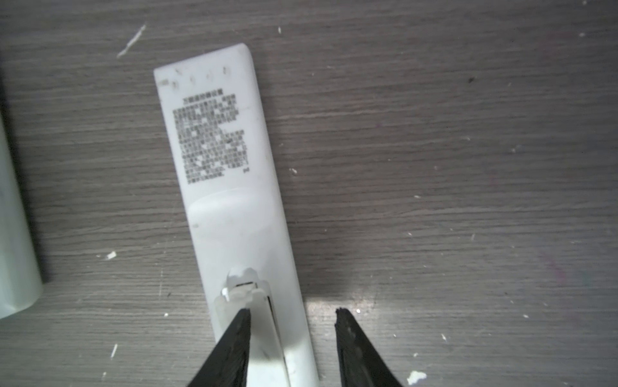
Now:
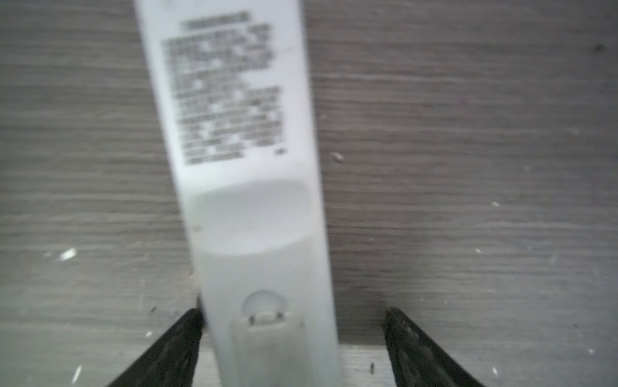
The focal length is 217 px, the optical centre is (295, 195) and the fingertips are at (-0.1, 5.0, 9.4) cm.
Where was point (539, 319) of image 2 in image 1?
[473, 289]
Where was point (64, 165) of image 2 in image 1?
[111, 192]
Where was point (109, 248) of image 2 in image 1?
[139, 249]
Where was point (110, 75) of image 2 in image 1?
[142, 131]
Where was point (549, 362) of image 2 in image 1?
[490, 327]
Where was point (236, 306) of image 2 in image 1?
[222, 278]
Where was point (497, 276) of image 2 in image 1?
[429, 254]
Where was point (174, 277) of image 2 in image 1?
[184, 268]
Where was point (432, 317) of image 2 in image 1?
[382, 291]
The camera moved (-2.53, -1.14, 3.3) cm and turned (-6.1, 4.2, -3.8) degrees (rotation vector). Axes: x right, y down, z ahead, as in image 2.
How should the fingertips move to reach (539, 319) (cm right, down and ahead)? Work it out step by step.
Match in image 1: (473, 289)
Lens distortion: small
With the camera's turn undone = (473, 289) rotated by (6.1, -4.2, 3.8) degrees = (436, 268)
Disparity in x = 436 - 539 = -103 px
Pixels from centre = 436 - 295 = 141 px
Depth = (focal length * move right - pixels from centre * move ahead) / disparity = (217 * (-2.53) - 141 * 3.3) / (-103) = (-549.01 - 465.3) / (-103) = -1014.31 / (-103) = 9.8 cm
Right of the camera: about 11.1 cm
Down from the camera: about 5.2 cm
Offset = (right, down, depth) - fingertips = (11.1, 5.2, 9.8) - (-0.1, 5.0, 9.4) = (11.2, 0.2, 0.4) cm
If I closed now, would that point be between the fingertips? no
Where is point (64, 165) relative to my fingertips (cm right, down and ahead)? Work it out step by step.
Match in image 1: (111, 192)
Lens distortion: small
With the camera's turn undone = (111, 192) rotated by (6.1, -4.2, 3.8) degrees = (81, 154)
Disparity in x = 81 - 64 = 17 px
Pixels from centre = 81 - 295 = -214 px
Depth = (focal length * move right - pixels from centre * move ahead) / disparity = (217 * (-2.53) - (-214) * 3.3) / 17 = (-549.01 - (-706.2)) / 17 = 157.19 / 17 = 9.2 cm
Right of the camera = (x - centre x) * depth / focal length = (64 - 295) * 9.2 / 217 = -9.8 cm
Down from the camera = (y - centre y) * depth / focal length = (165 - 195) * 9.2 / 217 = -1.3 cm
Offset = (right, down, depth) - fingertips = (-9.8, -1.3, 9.2) - (-0.1, 5.0, 9.4) = (-9.7, -6.3, -0.2) cm
If I closed now, would that point be between the fingertips? no
